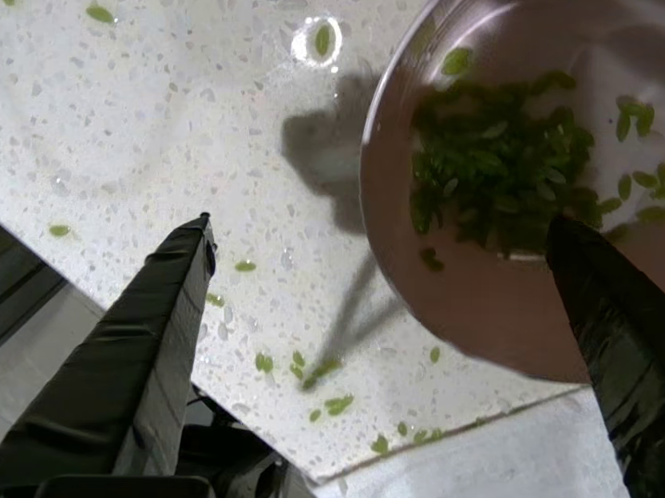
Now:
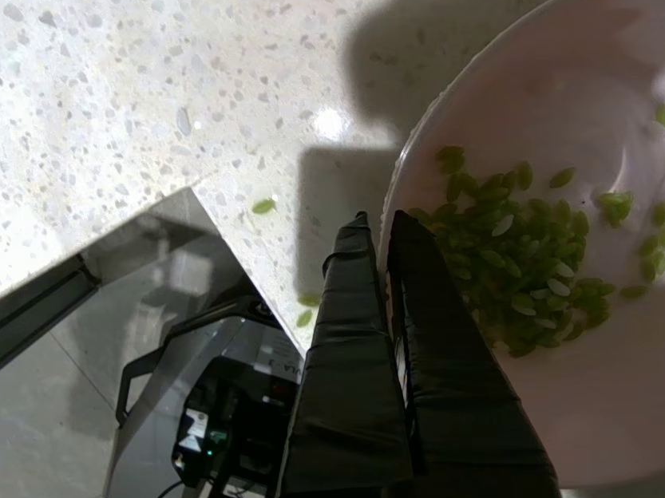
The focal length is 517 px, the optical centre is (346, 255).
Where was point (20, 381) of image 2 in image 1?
[61, 349]
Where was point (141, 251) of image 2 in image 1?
hidden
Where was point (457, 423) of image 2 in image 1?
on the gripper
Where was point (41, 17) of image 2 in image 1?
out of view
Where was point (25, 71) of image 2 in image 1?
out of view
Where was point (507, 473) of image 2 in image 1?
on the gripper
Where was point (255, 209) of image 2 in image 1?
out of view
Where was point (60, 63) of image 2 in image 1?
out of view
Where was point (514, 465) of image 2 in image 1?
on the gripper
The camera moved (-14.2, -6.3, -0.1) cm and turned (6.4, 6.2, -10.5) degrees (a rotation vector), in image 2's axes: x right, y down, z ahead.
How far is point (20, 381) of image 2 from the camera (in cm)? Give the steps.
Same point in image 1: (61, 349)
Lens distortion: small
Corrected for the turn = (61, 349) rotated by (-6.4, -6.2, 10.5) degrees = (-44, 354)
Parallax in x = -44 - 20 = -64 px
Pixels from centre = -44 - 346 = -390 px
Depth = (focal length * move right - pixels from centre * move ahead) / parallax = (517 * (-14.2) - (-390) * (-0.1)) / (-64) = (-7341.4 - 39) / (-64) = -7380.4 / (-64) = 115.3 cm
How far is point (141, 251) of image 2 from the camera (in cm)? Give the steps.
Same point in image 1: hidden, so can't triangulate
Depth by eye ~ 98.4 cm
